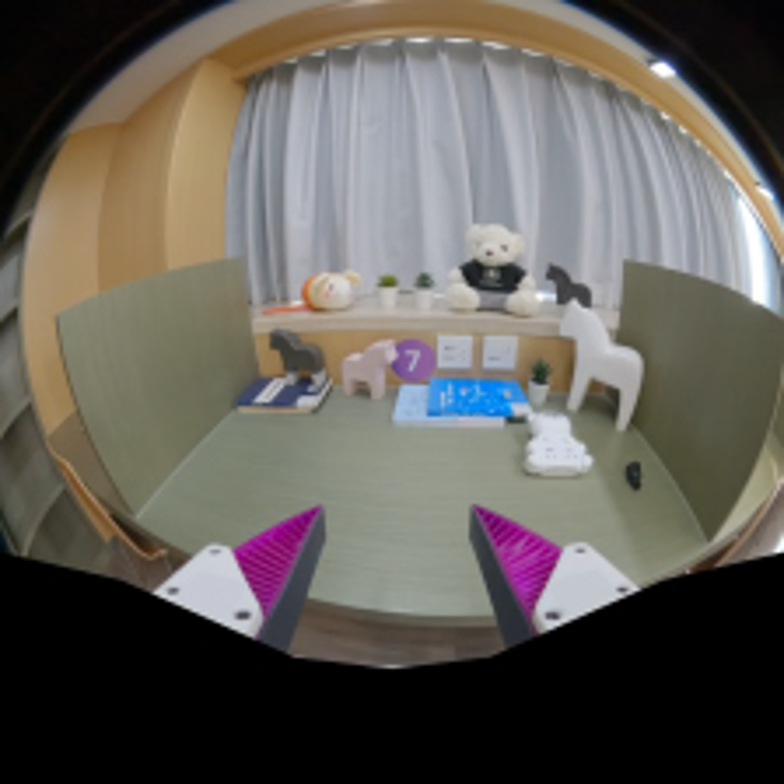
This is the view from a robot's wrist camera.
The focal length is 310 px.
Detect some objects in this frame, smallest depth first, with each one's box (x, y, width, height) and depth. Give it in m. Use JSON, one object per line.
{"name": "white bear-shaped object", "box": [522, 413, 70, 63], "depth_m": 0.485}
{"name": "white horse figurine", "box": [560, 301, 84, 129], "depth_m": 0.578}
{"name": "small potted plant", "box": [528, 357, 25, 49], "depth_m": 0.692}
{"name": "dark gray horse figurine", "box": [546, 266, 46, 42], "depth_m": 0.703}
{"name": "blue book", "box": [427, 378, 101, 38], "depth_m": 0.707}
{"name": "blue book", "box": [392, 385, 112, 42], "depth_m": 0.724}
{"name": "white teddy bear", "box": [444, 224, 95, 91], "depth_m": 0.737}
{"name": "white horse figurine", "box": [343, 340, 56, 59], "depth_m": 0.750}
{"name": "dark gray horse figurine", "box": [270, 329, 56, 63], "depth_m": 0.754}
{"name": "dark blue book", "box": [234, 378, 98, 35], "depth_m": 0.769}
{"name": "purple round sign", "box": [392, 340, 46, 42], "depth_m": 0.786}
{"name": "small potted plant", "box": [413, 273, 21, 39], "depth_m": 0.792}
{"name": "orange and white plush toy", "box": [262, 270, 98, 45], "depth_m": 0.795}
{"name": "small potted plant", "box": [378, 273, 21, 35], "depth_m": 0.853}

